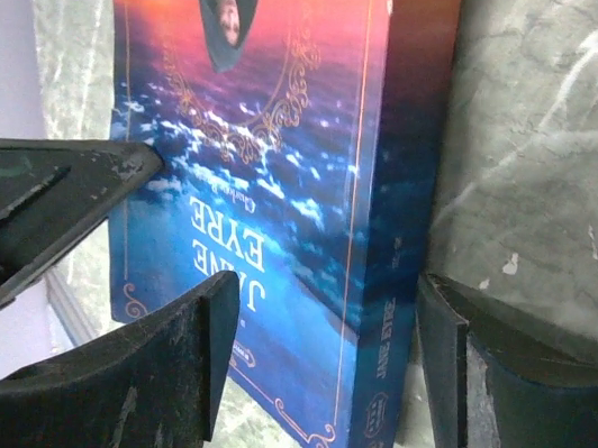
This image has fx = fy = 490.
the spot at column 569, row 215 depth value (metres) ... 0.110
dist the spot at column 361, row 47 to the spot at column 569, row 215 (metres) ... 0.064
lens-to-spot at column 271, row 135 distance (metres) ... 0.153
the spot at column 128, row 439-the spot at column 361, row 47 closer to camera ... spot at column 128, row 439
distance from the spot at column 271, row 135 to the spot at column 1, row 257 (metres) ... 0.126
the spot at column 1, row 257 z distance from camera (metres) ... 0.203
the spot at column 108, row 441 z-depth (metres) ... 0.072
